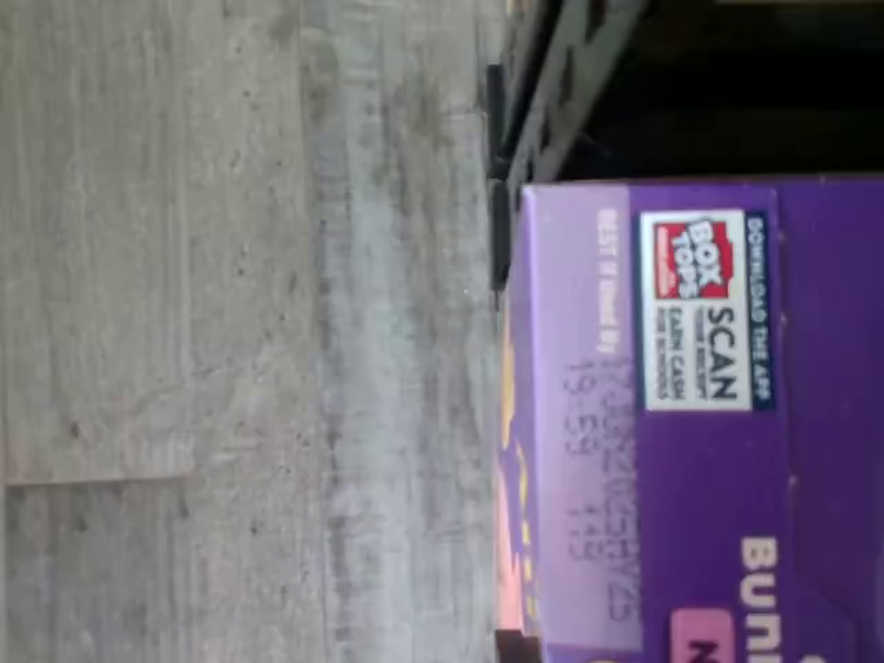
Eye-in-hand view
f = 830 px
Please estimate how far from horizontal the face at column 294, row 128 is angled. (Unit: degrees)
Approximately 0 deg.
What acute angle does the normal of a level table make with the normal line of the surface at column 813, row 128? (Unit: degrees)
Approximately 32 deg.
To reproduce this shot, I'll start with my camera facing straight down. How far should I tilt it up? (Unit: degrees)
Approximately 6 deg.
